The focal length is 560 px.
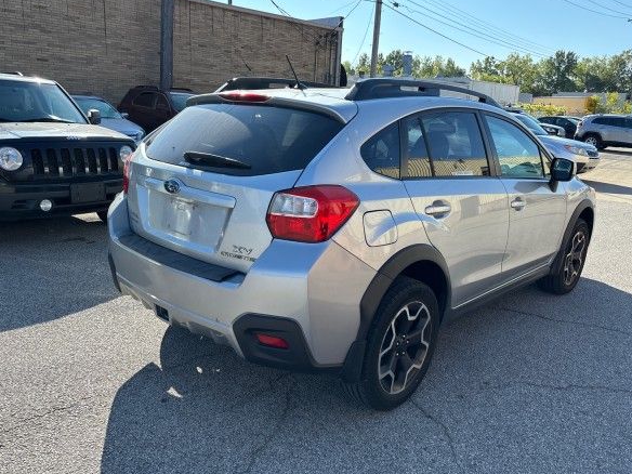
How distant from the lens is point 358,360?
2746 mm

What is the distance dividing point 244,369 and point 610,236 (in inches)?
253

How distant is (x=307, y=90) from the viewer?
11.0ft

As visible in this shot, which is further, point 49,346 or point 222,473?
point 49,346

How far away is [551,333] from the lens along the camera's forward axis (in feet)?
14.0

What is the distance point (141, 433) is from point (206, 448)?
13.7 inches

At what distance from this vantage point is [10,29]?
48.1ft

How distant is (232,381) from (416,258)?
4.24 feet

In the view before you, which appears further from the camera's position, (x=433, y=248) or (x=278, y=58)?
(x=278, y=58)

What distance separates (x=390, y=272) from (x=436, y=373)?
109cm

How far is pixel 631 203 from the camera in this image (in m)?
11.2

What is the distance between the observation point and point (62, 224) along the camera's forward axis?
6796mm

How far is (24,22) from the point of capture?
14879mm

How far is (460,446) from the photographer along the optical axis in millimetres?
2799

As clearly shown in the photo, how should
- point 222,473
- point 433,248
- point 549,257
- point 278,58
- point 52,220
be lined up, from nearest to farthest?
point 222,473, point 433,248, point 549,257, point 52,220, point 278,58

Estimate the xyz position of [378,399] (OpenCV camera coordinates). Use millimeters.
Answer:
(324, 848, 2932)

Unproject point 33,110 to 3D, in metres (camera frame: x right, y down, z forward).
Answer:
(-3.35, -1.49, 6.63)

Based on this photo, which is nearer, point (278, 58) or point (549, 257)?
point (549, 257)

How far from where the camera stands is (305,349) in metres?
2.56

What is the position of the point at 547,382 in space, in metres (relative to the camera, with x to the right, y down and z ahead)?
(1.43, 0.90, 3.50)

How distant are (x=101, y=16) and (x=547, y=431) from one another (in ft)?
55.9

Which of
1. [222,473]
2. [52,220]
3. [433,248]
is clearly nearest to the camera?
[222,473]

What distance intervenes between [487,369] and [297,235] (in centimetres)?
183
